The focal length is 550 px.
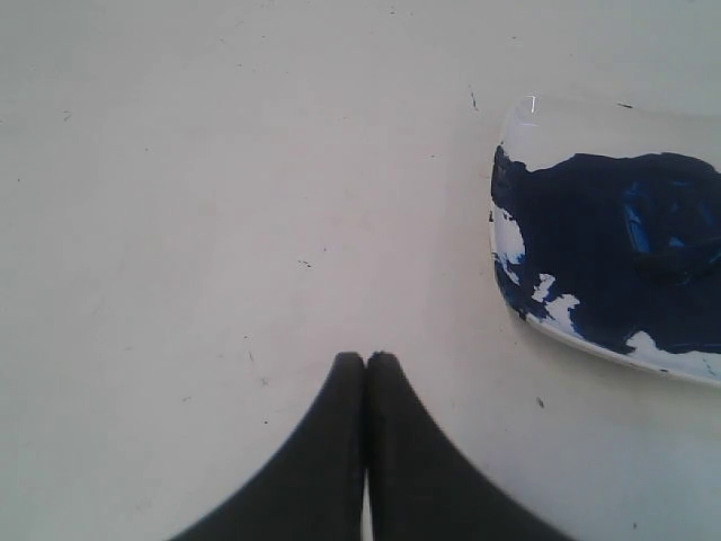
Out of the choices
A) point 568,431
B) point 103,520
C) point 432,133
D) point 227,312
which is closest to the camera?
point 103,520

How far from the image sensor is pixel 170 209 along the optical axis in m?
0.351

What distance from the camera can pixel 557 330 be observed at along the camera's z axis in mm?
265

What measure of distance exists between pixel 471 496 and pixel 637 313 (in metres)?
0.252

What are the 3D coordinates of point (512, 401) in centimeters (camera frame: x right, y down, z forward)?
(7.0, 7.1, 25.3)

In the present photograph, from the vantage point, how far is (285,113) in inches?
17.07

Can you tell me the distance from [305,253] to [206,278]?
57 millimetres

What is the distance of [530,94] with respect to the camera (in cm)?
45.3

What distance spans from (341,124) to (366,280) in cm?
16.1

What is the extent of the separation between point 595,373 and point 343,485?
227mm

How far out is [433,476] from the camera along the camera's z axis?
73 millimetres

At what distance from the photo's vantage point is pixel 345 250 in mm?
323

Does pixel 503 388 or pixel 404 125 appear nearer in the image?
pixel 503 388

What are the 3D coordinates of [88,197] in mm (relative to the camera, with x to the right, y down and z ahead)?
(-174, -31, 359)

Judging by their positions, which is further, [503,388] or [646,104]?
[646,104]

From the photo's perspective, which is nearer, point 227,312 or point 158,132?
point 227,312

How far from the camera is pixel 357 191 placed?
364 mm

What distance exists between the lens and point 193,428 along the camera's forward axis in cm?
24.4

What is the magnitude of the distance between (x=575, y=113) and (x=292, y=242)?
0.758ft

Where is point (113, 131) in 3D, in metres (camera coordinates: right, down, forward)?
(-0.182, -0.085, 0.416)

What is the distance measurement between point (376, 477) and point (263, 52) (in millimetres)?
480

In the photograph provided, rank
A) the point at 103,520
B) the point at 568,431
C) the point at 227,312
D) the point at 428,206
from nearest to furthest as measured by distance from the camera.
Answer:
1. the point at 103,520
2. the point at 568,431
3. the point at 227,312
4. the point at 428,206

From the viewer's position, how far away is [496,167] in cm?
36.2
